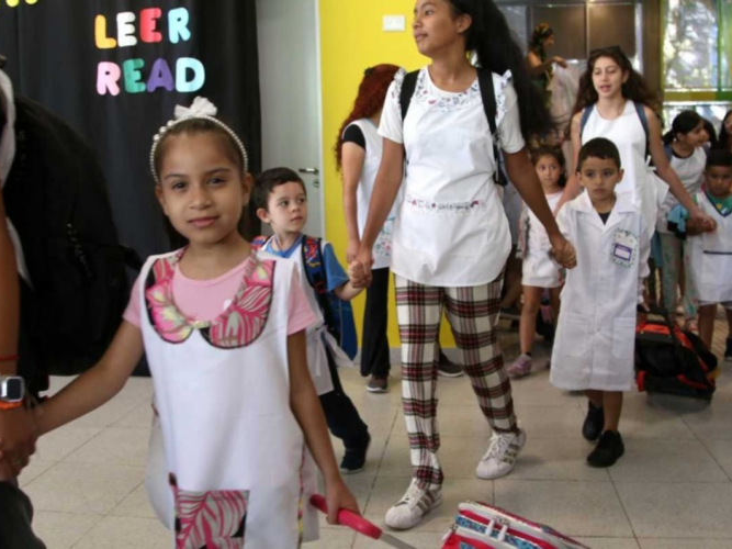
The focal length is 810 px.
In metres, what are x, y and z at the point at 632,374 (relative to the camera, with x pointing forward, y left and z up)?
(2.99, -0.99, -0.37)

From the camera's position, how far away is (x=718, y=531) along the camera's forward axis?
7.82 ft

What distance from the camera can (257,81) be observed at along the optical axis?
4.60 metres

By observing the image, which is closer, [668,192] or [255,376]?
[255,376]

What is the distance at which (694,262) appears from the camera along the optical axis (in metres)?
4.32

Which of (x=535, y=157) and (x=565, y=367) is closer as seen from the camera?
(x=565, y=367)

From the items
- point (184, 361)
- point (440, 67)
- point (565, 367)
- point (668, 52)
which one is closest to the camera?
point (184, 361)

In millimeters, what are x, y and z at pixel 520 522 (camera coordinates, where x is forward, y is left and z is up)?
(1581, -302, -484)

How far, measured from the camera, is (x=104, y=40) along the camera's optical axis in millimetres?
4530

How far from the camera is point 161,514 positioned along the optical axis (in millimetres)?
1466

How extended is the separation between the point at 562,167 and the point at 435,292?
7.85 feet

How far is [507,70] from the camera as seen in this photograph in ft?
8.34

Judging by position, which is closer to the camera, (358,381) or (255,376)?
(255,376)

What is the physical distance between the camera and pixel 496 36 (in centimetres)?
256

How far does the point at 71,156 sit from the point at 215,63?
10.7 feet

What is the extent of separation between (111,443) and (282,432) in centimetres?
223

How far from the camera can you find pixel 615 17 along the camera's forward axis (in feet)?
26.5

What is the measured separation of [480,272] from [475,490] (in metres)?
0.78

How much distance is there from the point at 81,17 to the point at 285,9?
47.6 inches

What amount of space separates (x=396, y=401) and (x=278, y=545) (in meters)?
2.52

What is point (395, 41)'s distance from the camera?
4.53 metres

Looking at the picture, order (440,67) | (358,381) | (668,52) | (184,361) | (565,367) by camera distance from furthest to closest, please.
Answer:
1. (668,52)
2. (358,381)
3. (565,367)
4. (440,67)
5. (184,361)

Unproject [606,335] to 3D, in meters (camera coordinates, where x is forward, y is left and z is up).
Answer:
(2.97, -0.88, -0.22)
